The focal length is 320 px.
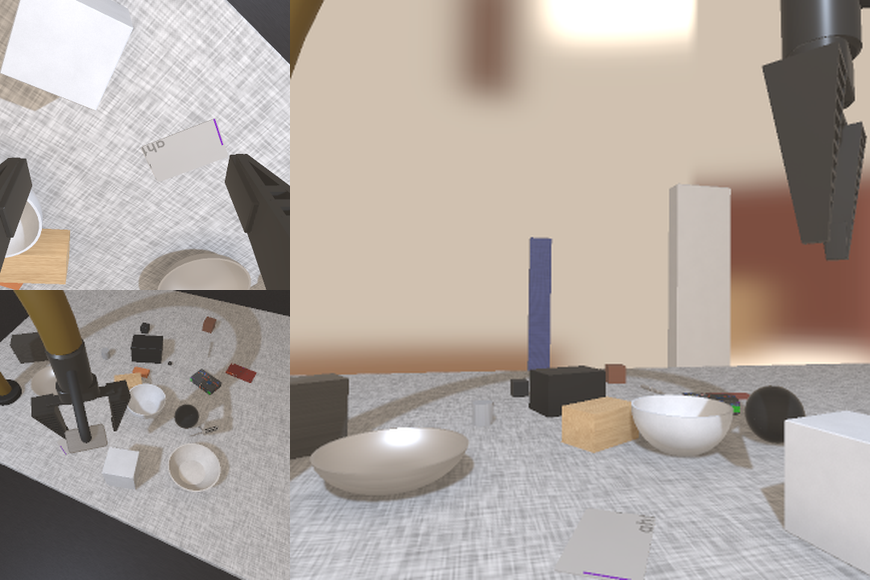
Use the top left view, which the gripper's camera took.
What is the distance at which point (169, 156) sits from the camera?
1.197 feet

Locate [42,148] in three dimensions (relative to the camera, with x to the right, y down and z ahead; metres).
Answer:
(-0.111, 0.004, 0.346)

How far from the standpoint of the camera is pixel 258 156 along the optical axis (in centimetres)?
37.6

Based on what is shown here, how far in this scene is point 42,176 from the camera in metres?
0.36

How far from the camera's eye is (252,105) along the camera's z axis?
0.34m

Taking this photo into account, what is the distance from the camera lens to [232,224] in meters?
0.43

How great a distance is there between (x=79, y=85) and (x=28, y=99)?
0.11m

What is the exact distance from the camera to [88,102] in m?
0.24

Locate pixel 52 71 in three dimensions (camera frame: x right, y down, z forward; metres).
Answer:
(-0.064, -0.051, 0.223)

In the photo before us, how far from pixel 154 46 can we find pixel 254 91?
0.376 ft

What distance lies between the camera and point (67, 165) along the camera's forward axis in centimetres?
36.0

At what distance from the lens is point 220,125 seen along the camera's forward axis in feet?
1.15

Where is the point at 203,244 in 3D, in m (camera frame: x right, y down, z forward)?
(0.080, 0.137, 0.447)

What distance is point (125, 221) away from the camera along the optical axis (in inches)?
16.23
